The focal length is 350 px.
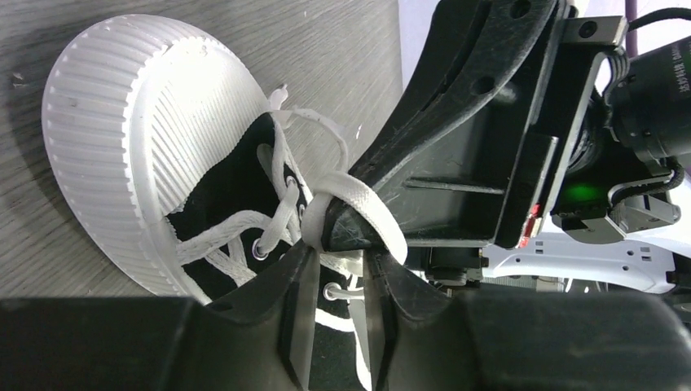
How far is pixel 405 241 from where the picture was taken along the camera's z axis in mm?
137

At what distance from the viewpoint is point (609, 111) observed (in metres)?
0.183

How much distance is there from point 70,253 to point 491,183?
0.525 feet

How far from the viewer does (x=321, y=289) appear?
0.164 m

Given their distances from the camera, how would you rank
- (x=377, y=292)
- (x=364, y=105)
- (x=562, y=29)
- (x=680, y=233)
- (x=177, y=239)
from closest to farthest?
(x=377, y=292), (x=177, y=239), (x=562, y=29), (x=680, y=233), (x=364, y=105)

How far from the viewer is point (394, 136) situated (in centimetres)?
13.2

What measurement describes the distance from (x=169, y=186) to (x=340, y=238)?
56 millimetres

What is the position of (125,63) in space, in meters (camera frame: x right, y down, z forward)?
(-0.061, -0.037, 0.097)

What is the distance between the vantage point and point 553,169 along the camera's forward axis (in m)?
0.148

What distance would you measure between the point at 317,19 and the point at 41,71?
0.739 ft

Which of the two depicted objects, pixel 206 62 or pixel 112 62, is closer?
pixel 112 62

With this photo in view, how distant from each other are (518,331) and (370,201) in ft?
0.272

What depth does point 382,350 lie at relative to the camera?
0.272 ft

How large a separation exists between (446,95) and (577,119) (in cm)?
5.9

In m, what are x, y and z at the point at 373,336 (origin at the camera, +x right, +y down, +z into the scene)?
(0.009, 0.043, 0.107)

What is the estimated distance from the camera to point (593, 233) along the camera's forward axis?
0.791 ft

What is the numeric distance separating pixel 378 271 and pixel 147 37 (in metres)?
0.098

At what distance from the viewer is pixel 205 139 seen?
12.1 centimetres

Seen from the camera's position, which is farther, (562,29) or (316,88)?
(316,88)

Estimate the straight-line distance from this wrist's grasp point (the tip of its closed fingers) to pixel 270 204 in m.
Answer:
0.033

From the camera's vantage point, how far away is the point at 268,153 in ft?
0.516

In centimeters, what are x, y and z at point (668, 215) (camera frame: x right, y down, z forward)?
(22.2, 1.3, 23.9)

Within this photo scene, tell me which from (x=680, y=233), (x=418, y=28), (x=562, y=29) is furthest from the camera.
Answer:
(x=418, y=28)

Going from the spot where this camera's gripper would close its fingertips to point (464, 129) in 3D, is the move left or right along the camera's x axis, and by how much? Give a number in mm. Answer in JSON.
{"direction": "right", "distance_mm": 51}

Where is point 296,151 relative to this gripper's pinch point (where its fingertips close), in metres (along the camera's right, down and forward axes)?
(-0.034, -0.053, 0.121)

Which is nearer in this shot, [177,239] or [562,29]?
[177,239]

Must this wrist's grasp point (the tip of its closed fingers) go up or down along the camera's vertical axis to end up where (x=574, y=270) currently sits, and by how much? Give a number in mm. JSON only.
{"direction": "down", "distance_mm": 68}
